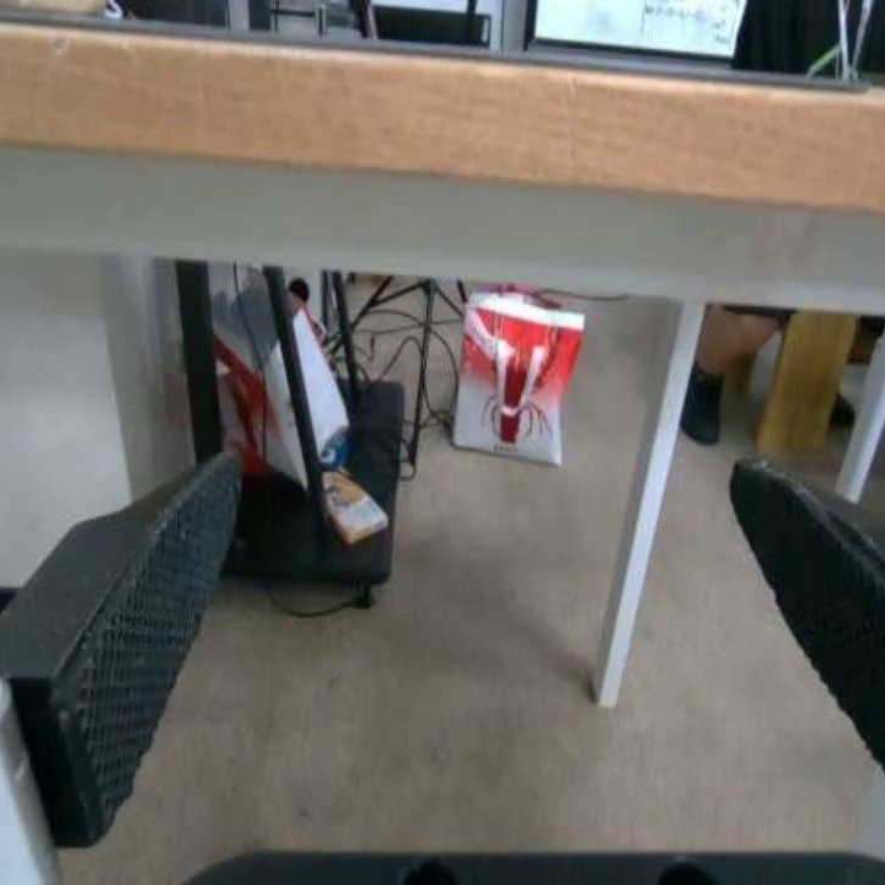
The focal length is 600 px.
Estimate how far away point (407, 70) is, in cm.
14.4
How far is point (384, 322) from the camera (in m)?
2.18
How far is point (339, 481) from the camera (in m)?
1.26
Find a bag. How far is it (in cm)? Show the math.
Pixel: (523, 342)
Edge pixels: (461, 365), (568, 384)
Size in the image = sqrt((568 - 461)^2 + (384 - 365)^2) = 109 px
True size: about 27.6 cm
Depth = focal length * true size / size in the image = 600 * 27.6 / 109 = 151.9 cm
